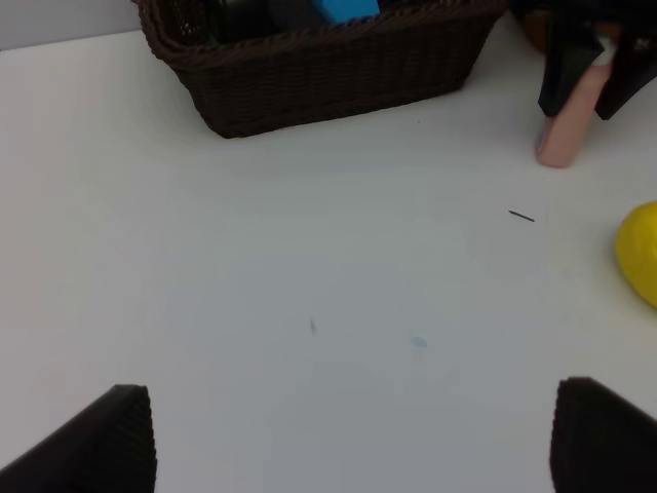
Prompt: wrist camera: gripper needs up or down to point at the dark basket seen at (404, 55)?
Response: up

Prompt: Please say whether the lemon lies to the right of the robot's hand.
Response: Yes

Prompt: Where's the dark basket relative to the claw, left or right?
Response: right

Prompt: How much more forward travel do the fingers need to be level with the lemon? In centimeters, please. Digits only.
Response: 28.8

